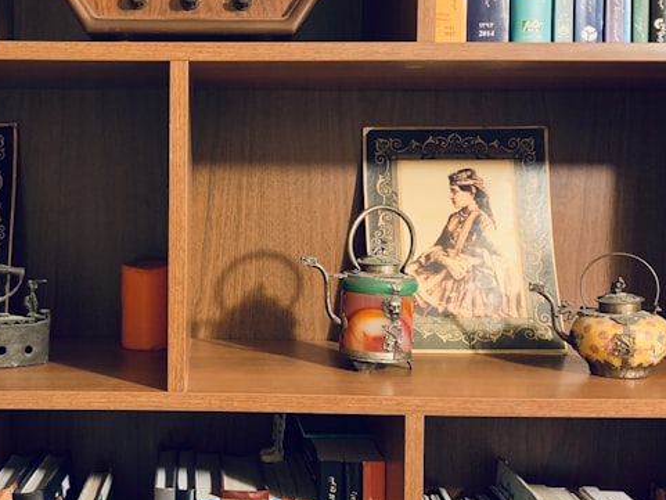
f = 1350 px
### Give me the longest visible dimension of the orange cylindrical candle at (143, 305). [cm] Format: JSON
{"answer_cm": 9}

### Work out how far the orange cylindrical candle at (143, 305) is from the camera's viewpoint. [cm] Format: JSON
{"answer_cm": 132}

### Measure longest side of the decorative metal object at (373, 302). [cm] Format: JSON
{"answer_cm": 14}

